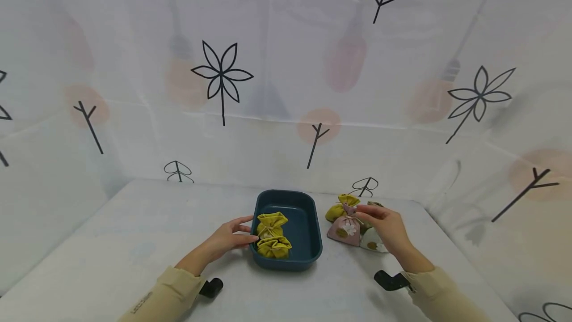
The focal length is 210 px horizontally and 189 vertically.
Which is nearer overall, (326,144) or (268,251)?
(268,251)

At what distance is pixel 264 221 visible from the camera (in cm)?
48.2

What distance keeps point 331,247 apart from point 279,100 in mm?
437

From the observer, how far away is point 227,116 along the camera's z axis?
55.5 cm

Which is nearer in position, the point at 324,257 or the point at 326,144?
the point at 324,257

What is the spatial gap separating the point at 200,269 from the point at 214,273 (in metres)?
0.081

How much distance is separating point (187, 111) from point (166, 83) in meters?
0.085

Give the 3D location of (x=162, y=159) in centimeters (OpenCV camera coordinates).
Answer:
(-36.6, -0.4, 66.2)

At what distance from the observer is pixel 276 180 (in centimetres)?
69.8

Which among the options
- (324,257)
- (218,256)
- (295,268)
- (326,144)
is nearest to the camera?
(218,256)

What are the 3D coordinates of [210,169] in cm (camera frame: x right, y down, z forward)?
(-22.0, 3.2, 68.1)

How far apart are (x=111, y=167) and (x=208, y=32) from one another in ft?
1.757

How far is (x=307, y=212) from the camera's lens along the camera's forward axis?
0.612 m

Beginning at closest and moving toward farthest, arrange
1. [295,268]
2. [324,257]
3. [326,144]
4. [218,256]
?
1. [218,256]
2. [295,268]
3. [324,257]
4. [326,144]

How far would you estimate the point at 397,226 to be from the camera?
1.365 ft

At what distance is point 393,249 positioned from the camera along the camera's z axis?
404mm

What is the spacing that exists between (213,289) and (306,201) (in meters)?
0.341

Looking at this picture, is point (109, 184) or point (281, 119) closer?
point (281, 119)

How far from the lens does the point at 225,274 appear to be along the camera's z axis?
1.508ft

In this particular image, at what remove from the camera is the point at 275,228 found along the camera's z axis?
50.4 cm

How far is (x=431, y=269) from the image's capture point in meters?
0.358

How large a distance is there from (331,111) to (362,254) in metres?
0.408

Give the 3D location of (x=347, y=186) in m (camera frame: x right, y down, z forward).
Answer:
(0.232, 0.097, 0.703)
